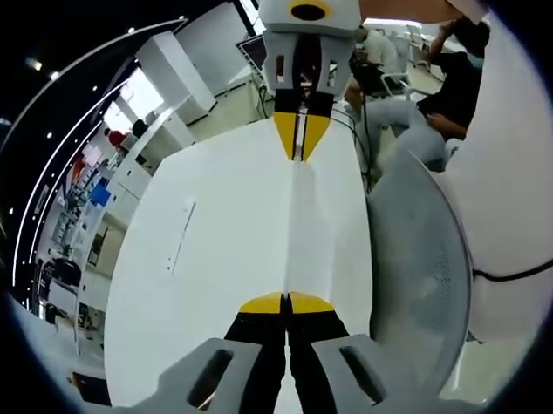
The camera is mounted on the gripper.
depth gap the desk seen at (208, 259) vs point (415, 335) ... 31.1 centimeters
point (191, 139) depth ... 288.6 centimeters
farther item, point (229, 67) vs point (291, 171) ... point (229, 67)
viewer distance to point (427, 185) ... 22.4 centimeters
